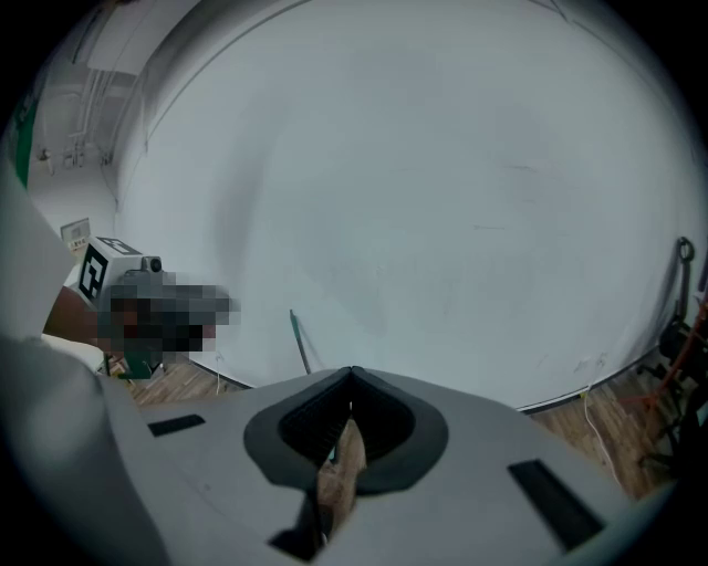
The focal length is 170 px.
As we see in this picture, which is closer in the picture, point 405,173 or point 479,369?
point 405,173

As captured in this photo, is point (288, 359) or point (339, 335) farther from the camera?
point (288, 359)

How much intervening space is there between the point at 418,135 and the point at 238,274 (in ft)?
2.572

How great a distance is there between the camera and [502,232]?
34.5 cm

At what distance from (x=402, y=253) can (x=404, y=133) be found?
0.319 m

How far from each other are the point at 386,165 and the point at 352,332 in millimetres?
526

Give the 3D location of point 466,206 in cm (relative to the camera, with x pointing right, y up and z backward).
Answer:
(28.5, 20.2, -35.2)

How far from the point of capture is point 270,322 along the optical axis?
67.3 cm

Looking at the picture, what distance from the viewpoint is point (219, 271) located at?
25.33 inches

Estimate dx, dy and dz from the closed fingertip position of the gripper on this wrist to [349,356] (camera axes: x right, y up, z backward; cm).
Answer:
(-1.1, -22.7, -52.5)

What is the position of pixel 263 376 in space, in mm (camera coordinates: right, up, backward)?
(-554, -560, -888)

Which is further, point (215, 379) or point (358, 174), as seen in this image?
point (215, 379)

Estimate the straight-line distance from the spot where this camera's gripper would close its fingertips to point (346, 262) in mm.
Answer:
404

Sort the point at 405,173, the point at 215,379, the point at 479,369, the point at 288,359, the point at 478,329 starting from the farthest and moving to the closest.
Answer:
1. the point at 215,379
2. the point at 288,359
3. the point at 479,369
4. the point at 478,329
5. the point at 405,173

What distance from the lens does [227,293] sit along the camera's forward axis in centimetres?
68.4

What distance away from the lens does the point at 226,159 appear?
0.442 metres

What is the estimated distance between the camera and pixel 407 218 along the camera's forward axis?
404 mm

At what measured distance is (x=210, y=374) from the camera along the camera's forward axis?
3.899 ft

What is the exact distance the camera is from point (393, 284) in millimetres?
481

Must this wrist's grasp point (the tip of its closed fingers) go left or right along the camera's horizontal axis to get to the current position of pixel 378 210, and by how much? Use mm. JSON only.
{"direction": "right", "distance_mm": 74}

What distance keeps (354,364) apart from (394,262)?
1.440ft

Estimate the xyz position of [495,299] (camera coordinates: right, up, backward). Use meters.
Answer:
(0.422, -0.039, -0.411)

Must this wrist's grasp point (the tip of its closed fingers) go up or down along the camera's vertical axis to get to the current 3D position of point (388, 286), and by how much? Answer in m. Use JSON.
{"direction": "up", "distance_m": 0.050}

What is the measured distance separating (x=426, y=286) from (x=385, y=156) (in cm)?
36.9

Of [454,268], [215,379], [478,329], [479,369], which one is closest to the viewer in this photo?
[454,268]

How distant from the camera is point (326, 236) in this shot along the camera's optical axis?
47.6 centimetres

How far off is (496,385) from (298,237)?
96.5 cm
